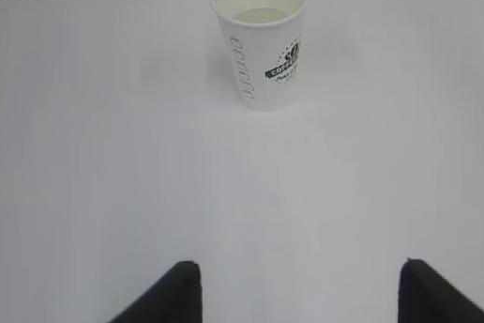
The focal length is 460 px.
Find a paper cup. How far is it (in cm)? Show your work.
Pixel: (257, 1)
Edge pixels: (223, 34), (300, 43)
Size in the image = √((300 - 223)² + (43 - 34)²) = 78 px
Actual size ≈ 7.1 cm
Distance = focal length × actual size / size in the image = 460 × 7.1 / 78 = 41.9 cm
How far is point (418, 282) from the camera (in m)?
0.10
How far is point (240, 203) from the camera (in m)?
0.42
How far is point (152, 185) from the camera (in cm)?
43.1
